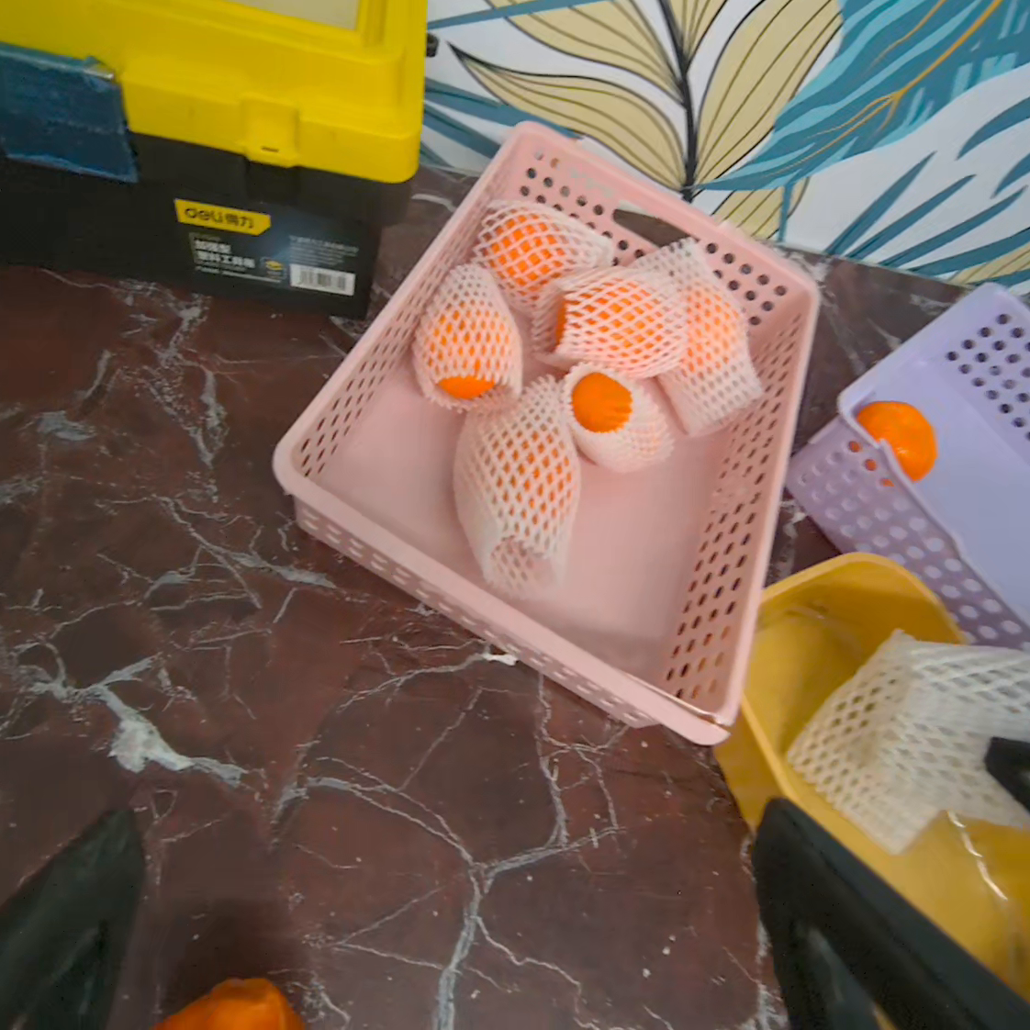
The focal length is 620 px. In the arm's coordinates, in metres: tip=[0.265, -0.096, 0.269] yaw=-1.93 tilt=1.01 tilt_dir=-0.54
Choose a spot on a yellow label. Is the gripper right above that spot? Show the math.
Yellow label: pixel (195, 213)
Going straight down, the gripper lands at: (307, 844)
Error right in the image ≈ -0.105 m
Error up in the image ≈ 0.307 m
Image right, in the arm's axes = (cos(yaw), sin(yaw)) = (cos(-1.93), sin(-1.93)) = (-0.352, -0.936)
Image up, in the arm's axes = (-sin(yaw), cos(yaw)) = (0.936, -0.352)
Move = error right * image right + error up * image up = -0.105 * (-0.352, -0.936) + 0.307 * (0.936, -0.352) = (0.324, -0.010) m
New position = tip + move = (0.265, -0.096) + (0.324, -0.010) = (0.589, -0.106) m
Distance to move = sqrt(0.324^2 + (-0.010)^2) = 0.324 m
Lined up (within 0.02 m)? 0.324 >= 0.02, so no
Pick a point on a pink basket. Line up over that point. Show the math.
Pink basket: pixel (643, 630)
Going straight down, the gripper lands at: (307, 844)
Error right in the image ≈ 0.199 m
Error up in the image ≈ 0.111 m
Image right, in the arm's axes = (cos(yaw), sin(yaw)) = (cos(-1.93), sin(-1.93)) = (-0.352, -0.936)
Image up, in the arm's axes = (-sin(yaw), cos(yaw)) = (0.936, -0.352)
Move = error right * image right + error up * image up = 0.199 * (-0.352, -0.936) + 0.111 * (0.936, -0.352) = (0.034, -0.225) m
New position = tip + move = (0.265, -0.096) + (0.034, -0.225) = (0.299, -0.321) m
Distance to move = sqrt(0.034^2 + (-0.225)^2) = 0.228 m
Already lined up (within 0.02 m)? 0.228 >= 0.02, so no
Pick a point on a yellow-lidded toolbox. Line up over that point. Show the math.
Yellow-lidded toolbox: pixel (202, 68)
Going straight down, the gripper lands at: (307, 844)
Error right in the image ≈ -0.096 m
Error up in the image ≈ 0.304 m
Image right, in the arm's axes = (cos(yaw), sin(yaw)) = (cos(-1.93), sin(-1.93)) = (-0.352, -0.936)
Image up, in the arm's axes = (-sin(yaw), cos(yaw)) = (0.936, -0.352)
Move = error right * image right + error up * image up = -0.096 * (-0.352, -0.936) + 0.304 * (0.936, -0.352) = (0.318, -0.017) m
New position = tip + move = (0.265, -0.096) + (0.318, -0.017) = (0.583, -0.113) m
Distance to move = sqrt(0.318^2 + (-0.017)^2) = 0.318 m
Already lined up (within 0.02 m)? 0.318 >= 0.02, so no
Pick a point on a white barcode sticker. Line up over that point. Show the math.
White barcode sticker: pixel (306, 278)
Going straight down, the gripper lands at: (307, 844)
Error right in the image ≈ -0.037 m
Error up in the image ≈ 0.309 m
Image right, in the arm's axes = (cos(yaw), sin(yaw)) = (cos(-1.93), sin(-1.93)) = (-0.352, -0.936)
Image up, in the arm's axes = (-sin(yaw), cos(yaw)) = (0.936, -0.352)
Move = error right * image right + error up * image up = -0.037 * (-0.352, -0.936) + 0.309 * (0.936, -0.352) = (0.302, -0.074) m
New position = tip + move = (0.265, -0.096) + (0.302, -0.074) = (0.567, -0.170) m
Distance to move = sqrt(0.302^2 + (-0.074)^2) = 0.311 m
Already lined up (within 0.02 m)? 0.311 >= 0.02, so no
